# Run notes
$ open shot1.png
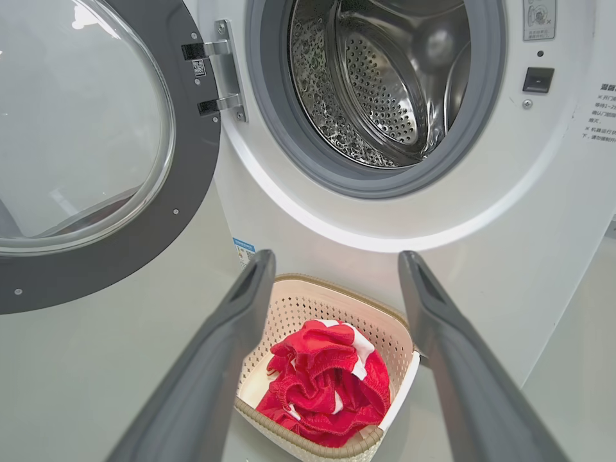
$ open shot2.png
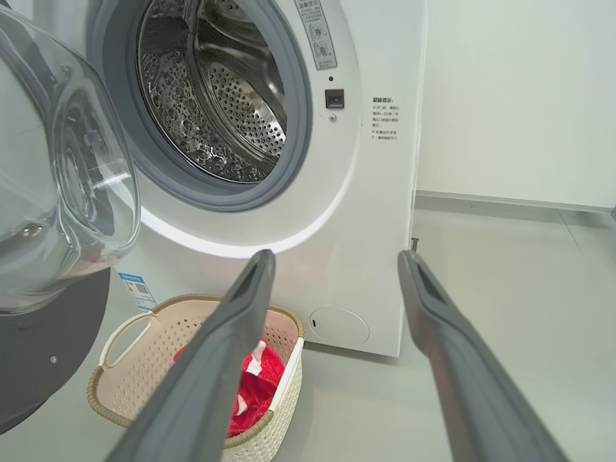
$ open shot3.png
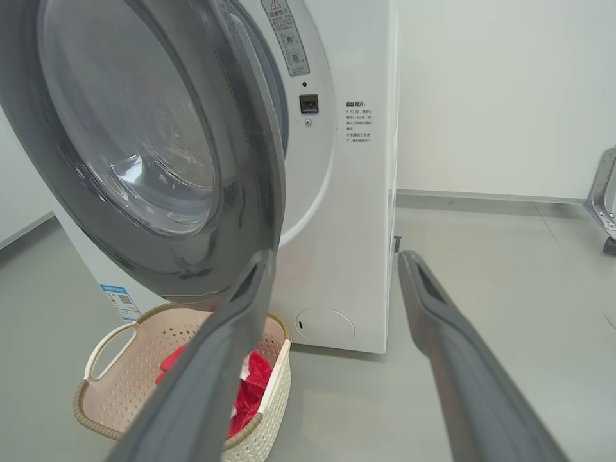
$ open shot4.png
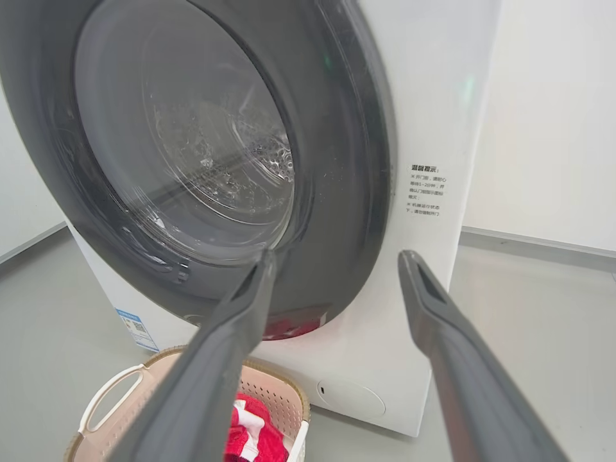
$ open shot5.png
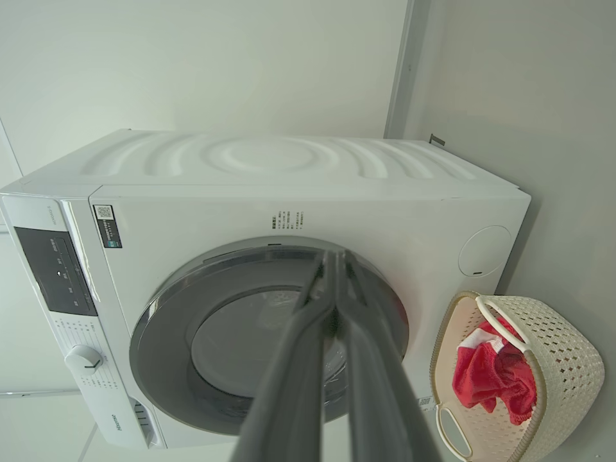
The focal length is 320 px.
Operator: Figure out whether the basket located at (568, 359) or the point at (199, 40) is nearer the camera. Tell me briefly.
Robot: The basket located at (568, 359) is closest.
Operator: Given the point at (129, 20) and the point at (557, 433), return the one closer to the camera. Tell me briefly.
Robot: Looks like the point at (557, 433).
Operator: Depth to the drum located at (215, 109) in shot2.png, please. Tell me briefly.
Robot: Around 776 millimetres.
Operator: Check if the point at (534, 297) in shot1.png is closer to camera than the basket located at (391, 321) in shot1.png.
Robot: yes
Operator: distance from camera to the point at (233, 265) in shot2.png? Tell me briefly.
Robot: Looks like 524 millimetres.
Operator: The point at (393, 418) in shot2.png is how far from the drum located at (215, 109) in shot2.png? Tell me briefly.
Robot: Roughly 748 millimetres in a straight line.
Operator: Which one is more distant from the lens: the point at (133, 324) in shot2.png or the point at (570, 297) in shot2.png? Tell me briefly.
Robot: My answer is the point at (570, 297) in shot2.png.
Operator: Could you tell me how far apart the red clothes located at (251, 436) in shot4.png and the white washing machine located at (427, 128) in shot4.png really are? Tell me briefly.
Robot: About 414 millimetres.
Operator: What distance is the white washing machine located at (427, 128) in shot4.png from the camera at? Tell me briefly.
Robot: Somewhere near 227 millimetres.
